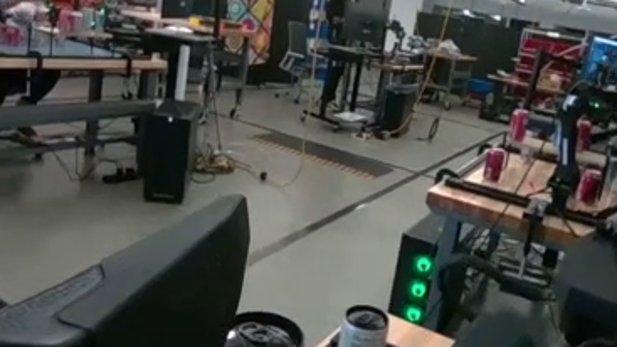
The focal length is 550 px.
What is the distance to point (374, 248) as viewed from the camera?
3463mm

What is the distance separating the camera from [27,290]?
2.579 m

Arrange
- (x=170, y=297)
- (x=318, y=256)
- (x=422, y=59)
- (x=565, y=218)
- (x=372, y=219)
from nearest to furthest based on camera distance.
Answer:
1. (x=170, y=297)
2. (x=565, y=218)
3. (x=318, y=256)
4. (x=372, y=219)
5. (x=422, y=59)

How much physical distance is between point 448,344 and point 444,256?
1.193m

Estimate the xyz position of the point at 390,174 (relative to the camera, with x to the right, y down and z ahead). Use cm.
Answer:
(78.1, 0.3, 505.9)

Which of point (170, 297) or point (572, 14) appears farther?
point (572, 14)

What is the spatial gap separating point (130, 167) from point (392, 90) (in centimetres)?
304.0

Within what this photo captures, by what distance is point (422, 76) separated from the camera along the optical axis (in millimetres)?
5940

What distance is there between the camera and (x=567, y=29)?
5202 mm

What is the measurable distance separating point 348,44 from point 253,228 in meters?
3.021

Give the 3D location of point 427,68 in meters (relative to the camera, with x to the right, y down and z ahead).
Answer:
(1.321, -1.159, 5.825)

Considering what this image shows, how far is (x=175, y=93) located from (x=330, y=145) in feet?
6.274

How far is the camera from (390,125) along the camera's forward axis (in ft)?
20.177

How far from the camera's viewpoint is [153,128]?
372.7 cm

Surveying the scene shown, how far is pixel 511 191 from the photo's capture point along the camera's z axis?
74.77 inches

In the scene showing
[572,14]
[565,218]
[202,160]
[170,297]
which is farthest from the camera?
[572,14]

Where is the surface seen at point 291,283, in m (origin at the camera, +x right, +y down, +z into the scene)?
(-0.073, 0.566, 2.928)

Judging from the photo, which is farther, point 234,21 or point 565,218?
point 234,21

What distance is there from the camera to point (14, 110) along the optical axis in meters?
3.321

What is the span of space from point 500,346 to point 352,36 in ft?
18.840

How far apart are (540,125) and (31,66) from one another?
107.91 inches

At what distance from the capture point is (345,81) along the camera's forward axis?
6.353 meters

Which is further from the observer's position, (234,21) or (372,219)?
(234,21)
